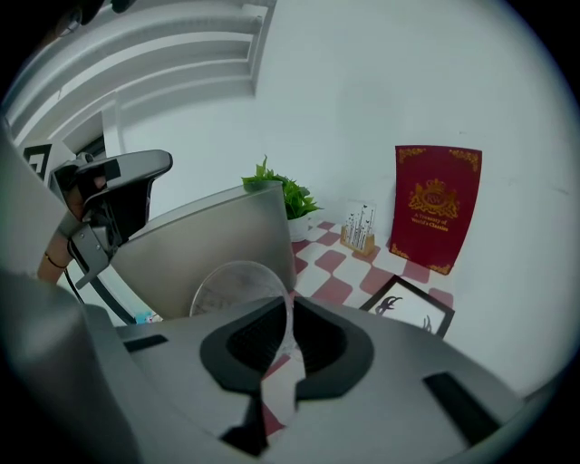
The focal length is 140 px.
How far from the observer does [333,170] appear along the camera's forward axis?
514mm

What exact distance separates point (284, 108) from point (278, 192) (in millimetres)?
673

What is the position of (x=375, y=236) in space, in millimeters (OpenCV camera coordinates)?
(288, 28, 417)

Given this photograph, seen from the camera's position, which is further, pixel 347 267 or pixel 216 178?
pixel 216 178

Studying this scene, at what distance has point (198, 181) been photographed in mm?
734

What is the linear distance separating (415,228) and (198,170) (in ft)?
3.385

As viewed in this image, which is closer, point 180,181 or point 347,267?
point 347,267

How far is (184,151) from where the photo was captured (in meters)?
0.637

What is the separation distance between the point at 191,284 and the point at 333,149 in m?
0.579

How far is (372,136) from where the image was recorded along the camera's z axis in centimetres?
32.7

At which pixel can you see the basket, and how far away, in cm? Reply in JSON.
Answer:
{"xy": [217, 236], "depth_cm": 17.9}

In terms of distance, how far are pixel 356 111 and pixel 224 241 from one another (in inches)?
20.03

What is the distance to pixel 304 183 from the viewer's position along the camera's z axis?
2.287 ft

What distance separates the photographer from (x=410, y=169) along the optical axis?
0.209 metres

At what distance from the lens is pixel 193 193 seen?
2.410 feet

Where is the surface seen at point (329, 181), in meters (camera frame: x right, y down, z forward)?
(0.168, -0.197, 0.554)

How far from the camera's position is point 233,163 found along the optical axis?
0.814m
